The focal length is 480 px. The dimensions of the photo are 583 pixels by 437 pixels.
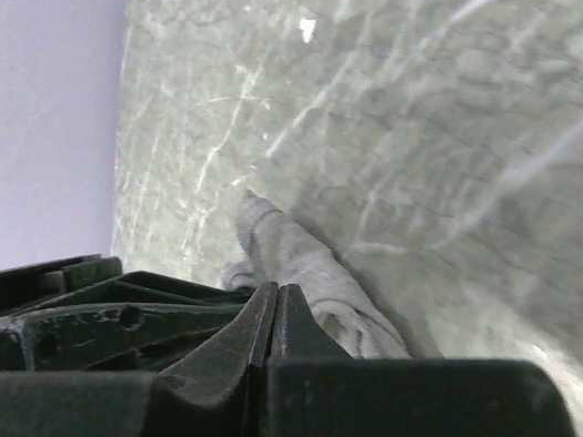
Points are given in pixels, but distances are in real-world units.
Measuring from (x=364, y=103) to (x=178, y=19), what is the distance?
0.736 feet

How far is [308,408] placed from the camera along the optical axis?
0.103 ft

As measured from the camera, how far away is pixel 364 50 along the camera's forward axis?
19.4 centimetres

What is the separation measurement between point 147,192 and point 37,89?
16.7 centimetres

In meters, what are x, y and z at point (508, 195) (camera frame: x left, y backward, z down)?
(-0.066, -0.145, -0.007)

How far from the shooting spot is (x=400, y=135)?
18.1 cm

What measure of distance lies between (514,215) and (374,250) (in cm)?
6.4

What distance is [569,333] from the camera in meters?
0.131

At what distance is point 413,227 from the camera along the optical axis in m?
0.178

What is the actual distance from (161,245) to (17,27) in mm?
253

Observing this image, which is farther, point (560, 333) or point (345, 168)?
point (345, 168)

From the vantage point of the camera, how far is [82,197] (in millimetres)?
562

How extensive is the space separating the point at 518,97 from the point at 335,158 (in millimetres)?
87

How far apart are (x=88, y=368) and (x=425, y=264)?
0.120 m

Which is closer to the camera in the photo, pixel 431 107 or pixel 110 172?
pixel 431 107

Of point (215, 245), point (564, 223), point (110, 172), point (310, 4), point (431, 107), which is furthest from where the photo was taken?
point (110, 172)

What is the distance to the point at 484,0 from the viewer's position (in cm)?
14.8

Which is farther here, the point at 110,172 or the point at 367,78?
the point at 110,172

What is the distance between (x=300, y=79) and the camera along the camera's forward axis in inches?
9.21

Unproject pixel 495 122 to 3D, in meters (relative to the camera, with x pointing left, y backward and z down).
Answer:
(-0.063, -0.147, -0.029)

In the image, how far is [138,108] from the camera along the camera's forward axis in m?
0.459

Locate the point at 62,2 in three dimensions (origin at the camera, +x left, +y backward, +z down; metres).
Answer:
(0.219, -0.468, -0.207)

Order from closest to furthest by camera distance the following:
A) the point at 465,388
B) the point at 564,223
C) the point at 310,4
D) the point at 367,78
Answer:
the point at 465,388 → the point at 564,223 → the point at 367,78 → the point at 310,4
